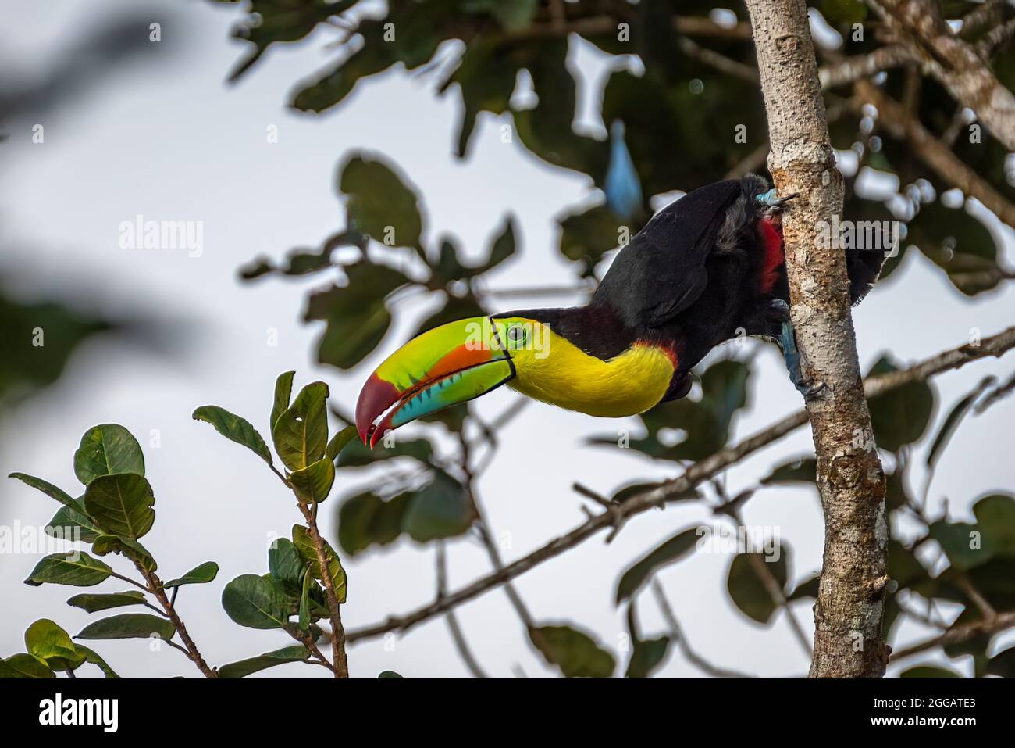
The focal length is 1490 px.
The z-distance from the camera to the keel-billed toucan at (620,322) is 45 in.
